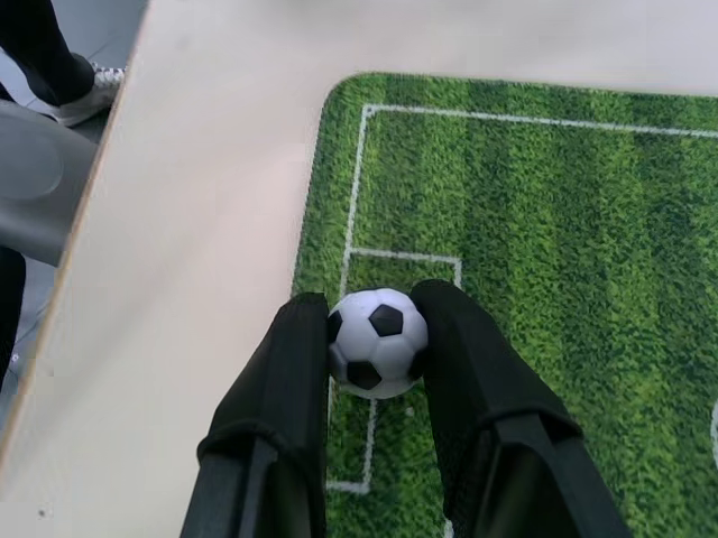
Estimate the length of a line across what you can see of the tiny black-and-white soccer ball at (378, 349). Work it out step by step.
Physical size ≈ 2.2 cm
Opposite edges: (378, 289), (378, 398)
Size in the image = 398 - 289 = 109 px
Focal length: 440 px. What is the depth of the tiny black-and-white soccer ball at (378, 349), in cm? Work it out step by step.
Depth = focal length * physical size / size in the image = 440 * 2.2 / 109 = 8.9 cm
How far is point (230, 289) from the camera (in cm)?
12.9
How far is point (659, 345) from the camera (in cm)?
11.5
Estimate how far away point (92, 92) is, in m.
0.885
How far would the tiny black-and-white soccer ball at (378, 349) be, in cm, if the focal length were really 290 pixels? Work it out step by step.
Depth = focal length * physical size / size in the image = 290 * 2.2 / 109 = 5.9 cm
